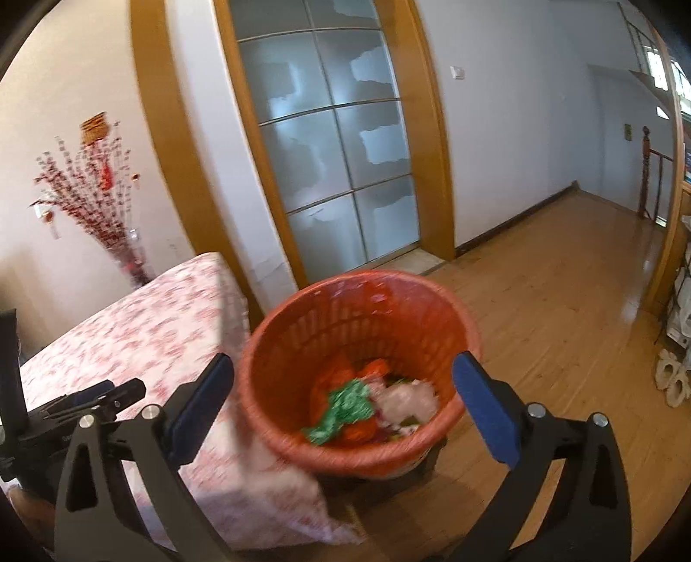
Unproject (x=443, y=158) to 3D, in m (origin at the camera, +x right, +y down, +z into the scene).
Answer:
(0.558, -0.698, 1.329)

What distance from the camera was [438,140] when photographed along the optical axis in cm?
127.9

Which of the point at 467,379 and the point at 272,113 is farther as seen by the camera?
the point at 272,113

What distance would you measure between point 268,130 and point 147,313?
1104 mm

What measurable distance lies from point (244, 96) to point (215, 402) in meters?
1.09

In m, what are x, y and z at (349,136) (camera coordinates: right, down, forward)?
(0.024, -0.823, 1.358)

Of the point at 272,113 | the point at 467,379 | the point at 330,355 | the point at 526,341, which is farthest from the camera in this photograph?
the point at 272,113

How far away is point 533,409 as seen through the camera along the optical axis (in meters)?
0.06

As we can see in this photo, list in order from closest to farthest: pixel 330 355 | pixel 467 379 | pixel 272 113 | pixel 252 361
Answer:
pixel 467 379, pixel 252 361, pixel 330 355, pixel 272 113

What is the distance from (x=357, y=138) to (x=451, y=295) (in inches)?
53.55

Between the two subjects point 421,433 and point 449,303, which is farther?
point 449,303

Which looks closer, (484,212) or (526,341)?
(526,341)

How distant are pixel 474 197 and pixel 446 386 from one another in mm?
1602

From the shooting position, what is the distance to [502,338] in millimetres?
1093

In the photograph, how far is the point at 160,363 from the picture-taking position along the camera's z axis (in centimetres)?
30.8

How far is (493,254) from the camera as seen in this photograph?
1.69 m

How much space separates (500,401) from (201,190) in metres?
1.09

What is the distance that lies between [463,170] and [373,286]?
1446 millimetres

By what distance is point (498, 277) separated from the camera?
1472mm

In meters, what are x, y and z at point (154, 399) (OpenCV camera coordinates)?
(-0.244, 0.151, 0.250)

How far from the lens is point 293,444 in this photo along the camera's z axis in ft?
0.66

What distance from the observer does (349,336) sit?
1.475 ft

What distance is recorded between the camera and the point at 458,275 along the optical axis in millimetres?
1576
